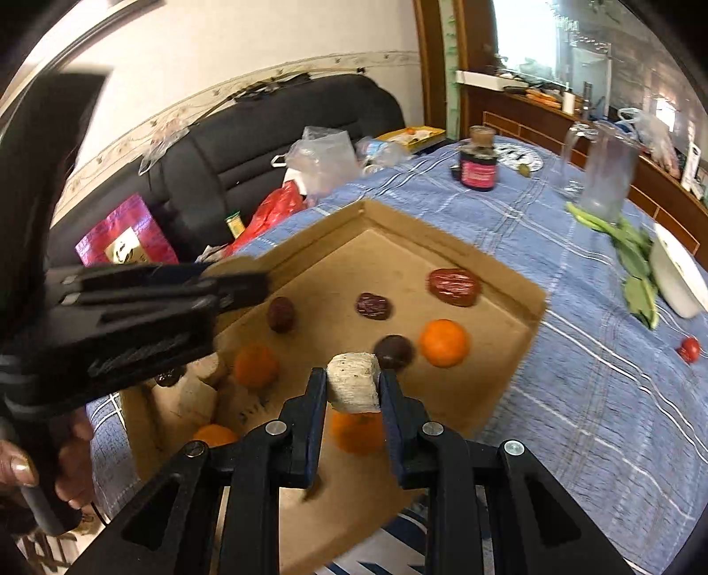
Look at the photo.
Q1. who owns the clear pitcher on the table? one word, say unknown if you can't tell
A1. Unknown

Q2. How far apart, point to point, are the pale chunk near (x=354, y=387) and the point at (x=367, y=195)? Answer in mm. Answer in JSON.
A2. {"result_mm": 268}

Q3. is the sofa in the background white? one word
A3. No

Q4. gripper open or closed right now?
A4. It's closed around a pale chunk.

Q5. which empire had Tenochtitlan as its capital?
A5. The Aztec Empire

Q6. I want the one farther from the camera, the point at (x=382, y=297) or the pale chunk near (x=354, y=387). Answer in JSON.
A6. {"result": "point at (x=382, y=297)"}

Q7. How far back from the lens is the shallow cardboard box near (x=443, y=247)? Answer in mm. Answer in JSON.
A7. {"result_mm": 224}

